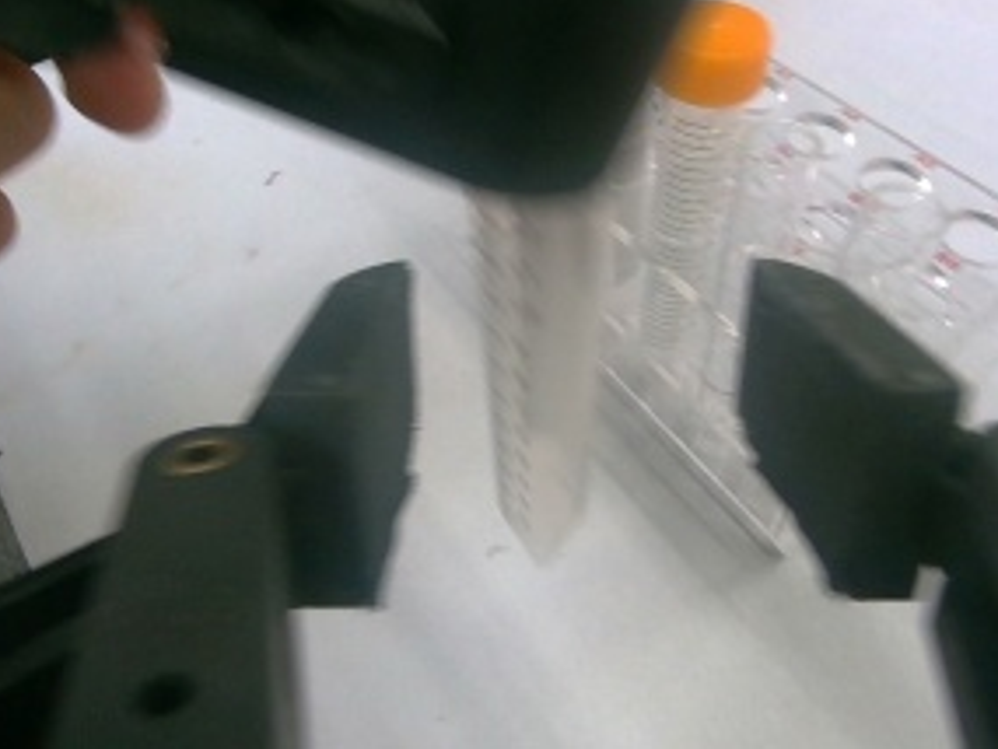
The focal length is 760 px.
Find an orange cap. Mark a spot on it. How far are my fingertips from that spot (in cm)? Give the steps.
Where the fingertips would meet: at (584, 387), depth ≈ 11.2 cm
Orange cap: at (712, 71), depth ≈ 14.1 cm
Forward = object depth - fingertip depth = 14.1 - 11.2 = 2.9 cm
Right of the fingertips ≈ 2.6 cm
Down from the fingertips ≈ -5.7 cm
Straight-line distance = √(forward² + right² + down²) = √(2.9² + 2.6² + (-5.7)²) = 6.9 cm
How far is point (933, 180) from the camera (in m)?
0.187
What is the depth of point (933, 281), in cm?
16.9
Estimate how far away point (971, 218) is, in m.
0.179
